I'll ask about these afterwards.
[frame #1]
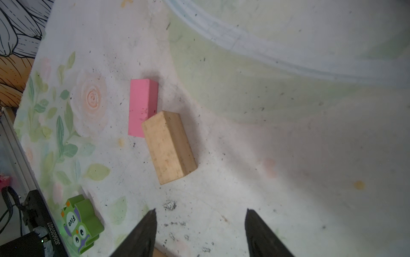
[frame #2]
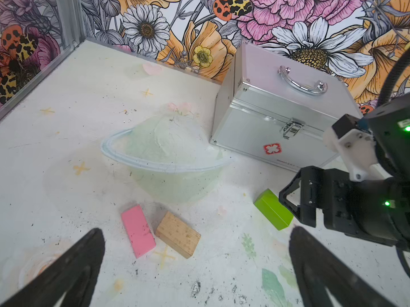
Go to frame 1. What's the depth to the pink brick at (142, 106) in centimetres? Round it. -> Roughly 16 centimeters
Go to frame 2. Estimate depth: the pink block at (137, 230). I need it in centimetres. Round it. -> Roughly 27 centimeters
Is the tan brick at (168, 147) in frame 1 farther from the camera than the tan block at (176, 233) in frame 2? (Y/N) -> N
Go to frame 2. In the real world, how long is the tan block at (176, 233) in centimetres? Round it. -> Roughly 6 centimeters
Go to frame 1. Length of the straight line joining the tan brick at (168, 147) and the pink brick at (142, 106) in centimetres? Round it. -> Roughly 6 centimeters
